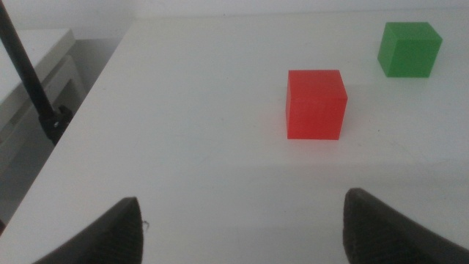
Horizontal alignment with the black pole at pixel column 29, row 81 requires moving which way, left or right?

left

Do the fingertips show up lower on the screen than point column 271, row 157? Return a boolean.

true

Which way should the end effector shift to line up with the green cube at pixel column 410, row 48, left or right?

right

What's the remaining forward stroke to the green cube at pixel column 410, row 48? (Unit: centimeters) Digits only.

28.4

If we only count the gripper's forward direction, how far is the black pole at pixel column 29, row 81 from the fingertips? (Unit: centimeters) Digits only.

32.6

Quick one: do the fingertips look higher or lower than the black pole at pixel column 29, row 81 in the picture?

lower

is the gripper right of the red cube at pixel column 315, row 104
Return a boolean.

false

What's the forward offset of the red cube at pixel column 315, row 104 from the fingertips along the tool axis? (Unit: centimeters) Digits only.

18.1

